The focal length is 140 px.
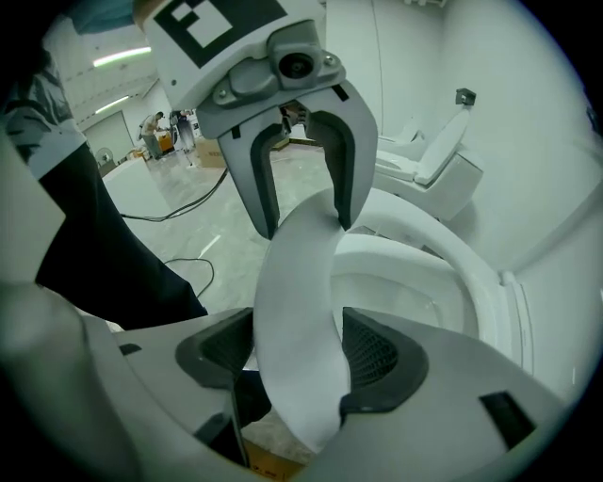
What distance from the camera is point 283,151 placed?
1.85 m

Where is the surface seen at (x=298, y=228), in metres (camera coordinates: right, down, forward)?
(-0.001, -0.010, 0.113)

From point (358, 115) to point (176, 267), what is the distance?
41.56 inches

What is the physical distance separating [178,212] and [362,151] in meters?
1.47

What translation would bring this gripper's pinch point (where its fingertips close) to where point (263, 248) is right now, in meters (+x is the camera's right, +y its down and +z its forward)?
(-0.202, -0.010, 0.695)

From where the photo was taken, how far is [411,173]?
1.810ft

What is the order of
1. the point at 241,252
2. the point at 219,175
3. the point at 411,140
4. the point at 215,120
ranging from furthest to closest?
the point at 219,175, the point at 411,140, the point at 241,252, the point at 215,120

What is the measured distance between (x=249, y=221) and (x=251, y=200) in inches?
35.16

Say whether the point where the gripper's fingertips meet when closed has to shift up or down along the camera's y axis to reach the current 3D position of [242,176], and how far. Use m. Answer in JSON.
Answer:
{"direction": "up", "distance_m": 0.098}

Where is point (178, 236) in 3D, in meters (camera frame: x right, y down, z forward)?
(-0.885, -0.027, 0.855)

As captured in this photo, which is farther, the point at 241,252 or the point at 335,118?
the point at 241,252

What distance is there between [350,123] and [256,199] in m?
0.09

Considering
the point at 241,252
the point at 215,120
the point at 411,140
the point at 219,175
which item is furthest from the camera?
the point at 219,175

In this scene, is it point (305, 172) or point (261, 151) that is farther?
point (305, 172)

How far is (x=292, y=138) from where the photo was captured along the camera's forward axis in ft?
6.87

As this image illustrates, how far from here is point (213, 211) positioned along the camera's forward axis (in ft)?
3.32

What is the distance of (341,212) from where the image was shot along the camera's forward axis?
0.11 m

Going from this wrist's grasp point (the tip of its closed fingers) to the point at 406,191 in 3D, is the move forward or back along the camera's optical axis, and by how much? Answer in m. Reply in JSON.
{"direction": "forward", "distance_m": 0.476}

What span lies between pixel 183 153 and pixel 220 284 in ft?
10.32

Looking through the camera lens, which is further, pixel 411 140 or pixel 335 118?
pixel 411 140

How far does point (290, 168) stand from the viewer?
1452 mm

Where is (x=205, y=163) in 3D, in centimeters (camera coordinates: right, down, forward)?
(-119.2, -98.2, 148.5)

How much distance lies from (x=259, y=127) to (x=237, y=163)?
0.03 m

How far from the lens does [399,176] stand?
571 mm

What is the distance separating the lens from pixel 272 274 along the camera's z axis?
9.0 centimetres

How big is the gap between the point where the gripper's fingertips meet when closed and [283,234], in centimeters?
5.8

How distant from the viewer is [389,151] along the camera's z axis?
44.23 inches
